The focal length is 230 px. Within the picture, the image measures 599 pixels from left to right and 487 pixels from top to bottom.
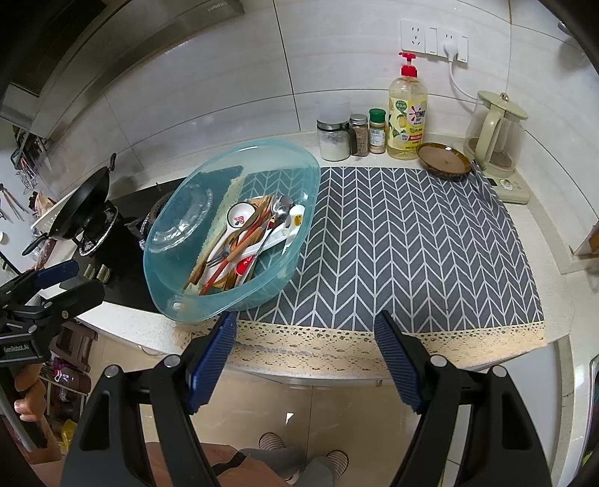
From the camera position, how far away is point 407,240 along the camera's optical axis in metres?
0.356

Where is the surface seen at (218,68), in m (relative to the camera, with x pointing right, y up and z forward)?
(-0.216, 0.461, 0.394)

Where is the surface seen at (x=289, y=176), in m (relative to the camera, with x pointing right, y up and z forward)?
(-0.035, 0.177, 0.490)

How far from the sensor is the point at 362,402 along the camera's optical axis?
844 mm

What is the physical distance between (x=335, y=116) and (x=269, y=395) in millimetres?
1085

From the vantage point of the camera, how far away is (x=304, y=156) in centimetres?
35.0

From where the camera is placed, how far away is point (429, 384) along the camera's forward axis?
0.209 ft

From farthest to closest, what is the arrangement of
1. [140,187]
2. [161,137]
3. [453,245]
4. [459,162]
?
[140,187] → [161,137] → [459,162] → [453,245]

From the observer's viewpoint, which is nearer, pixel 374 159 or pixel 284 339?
pixel 284 339

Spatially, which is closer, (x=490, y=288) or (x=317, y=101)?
(x=490, y=288)

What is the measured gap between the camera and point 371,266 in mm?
338

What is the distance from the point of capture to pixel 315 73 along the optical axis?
1.353ft

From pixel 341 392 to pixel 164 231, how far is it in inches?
37.11

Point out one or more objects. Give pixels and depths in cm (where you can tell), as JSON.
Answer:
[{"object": "tiled wall stand spice jars", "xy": [359, 135], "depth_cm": 46.1}, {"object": "grey chevron mat", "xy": [404, 244], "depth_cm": 35.2}, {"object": "clear blue plastic tub", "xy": [180, 300]}, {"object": "kettle", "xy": [496, 135]}, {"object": "dish-soap bottle", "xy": [407, 112], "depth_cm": 38.5}, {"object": "brown dish", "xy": [444, 159], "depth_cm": 45.5}]

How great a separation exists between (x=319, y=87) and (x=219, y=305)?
521 millimetres

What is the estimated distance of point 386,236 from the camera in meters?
0.366

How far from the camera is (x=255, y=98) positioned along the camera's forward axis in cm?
47.3

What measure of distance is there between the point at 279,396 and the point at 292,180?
3.013 ft
